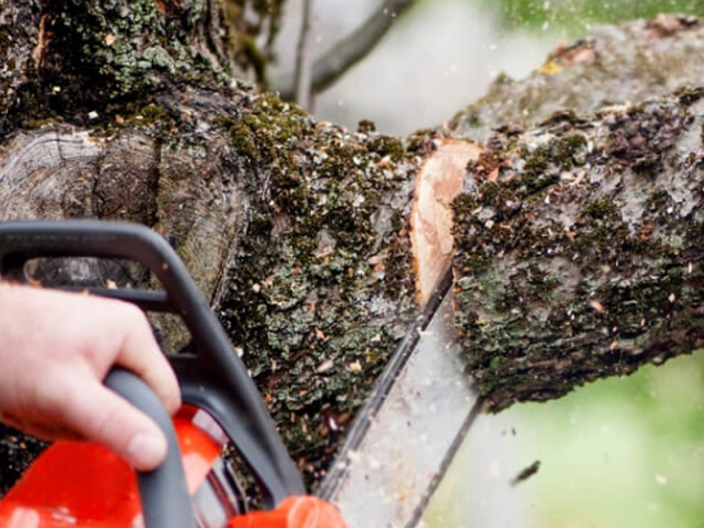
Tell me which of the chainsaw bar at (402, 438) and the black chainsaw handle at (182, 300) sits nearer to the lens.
The black chainsaw handle, by the look of it.

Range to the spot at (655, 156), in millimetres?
About 688 millimetres.

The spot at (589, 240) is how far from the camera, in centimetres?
About 69.4 centimetres from the camera.

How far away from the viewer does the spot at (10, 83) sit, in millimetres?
Depth: 685 millimetres.

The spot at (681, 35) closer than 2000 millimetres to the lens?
yep

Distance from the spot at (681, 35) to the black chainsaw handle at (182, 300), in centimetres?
About 53.7 centimetres apart.

